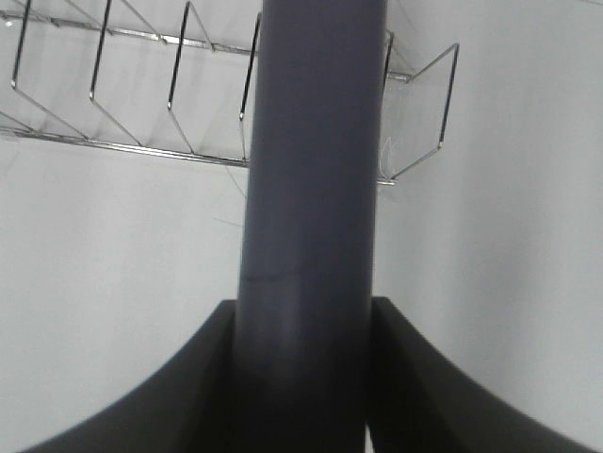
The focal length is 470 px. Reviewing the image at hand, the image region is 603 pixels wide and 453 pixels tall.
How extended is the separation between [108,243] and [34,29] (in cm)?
16.0

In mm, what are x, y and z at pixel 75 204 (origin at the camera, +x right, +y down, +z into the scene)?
(-161, -4, 338)

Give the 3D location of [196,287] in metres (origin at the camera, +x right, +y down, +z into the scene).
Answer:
(-0.076, 0.056, 0.343)

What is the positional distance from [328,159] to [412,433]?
0.173 feet

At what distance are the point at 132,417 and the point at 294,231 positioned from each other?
44mm

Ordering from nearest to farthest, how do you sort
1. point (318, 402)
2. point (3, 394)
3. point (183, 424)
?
point (183, 424), point (318, 402), point (3, 394)

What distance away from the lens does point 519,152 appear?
0.361m

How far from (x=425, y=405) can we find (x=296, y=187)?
0.153 ft

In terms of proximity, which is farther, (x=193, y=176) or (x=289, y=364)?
(x=193, y=176)

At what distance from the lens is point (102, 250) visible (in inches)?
13.32

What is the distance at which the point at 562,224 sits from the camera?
362mm

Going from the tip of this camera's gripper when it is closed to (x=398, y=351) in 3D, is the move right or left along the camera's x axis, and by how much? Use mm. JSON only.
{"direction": "right", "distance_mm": 18}

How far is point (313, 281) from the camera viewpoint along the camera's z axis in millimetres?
95

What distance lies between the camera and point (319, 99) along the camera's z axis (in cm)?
9.9

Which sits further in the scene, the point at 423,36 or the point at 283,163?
the point at 423,36

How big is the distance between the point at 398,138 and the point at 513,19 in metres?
0.127

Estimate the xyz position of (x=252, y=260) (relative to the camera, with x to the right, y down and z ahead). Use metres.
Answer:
(-0.010, 0.011, 0.099)

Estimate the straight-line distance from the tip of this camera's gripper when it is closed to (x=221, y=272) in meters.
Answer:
0.233

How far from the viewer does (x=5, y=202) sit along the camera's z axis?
0.334 m

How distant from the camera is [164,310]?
340 mm

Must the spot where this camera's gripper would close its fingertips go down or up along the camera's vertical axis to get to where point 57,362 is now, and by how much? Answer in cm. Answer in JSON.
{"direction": "down", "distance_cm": 7.6}

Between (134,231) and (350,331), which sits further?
(134,231)

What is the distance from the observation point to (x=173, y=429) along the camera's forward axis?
0.065 meters

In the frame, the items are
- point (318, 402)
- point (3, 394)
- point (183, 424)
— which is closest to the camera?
point (183, 424)

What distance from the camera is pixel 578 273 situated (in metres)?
0.362

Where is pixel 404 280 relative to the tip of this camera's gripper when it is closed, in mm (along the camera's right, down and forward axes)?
(77, 21, 232)

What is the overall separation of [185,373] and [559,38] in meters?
0.390
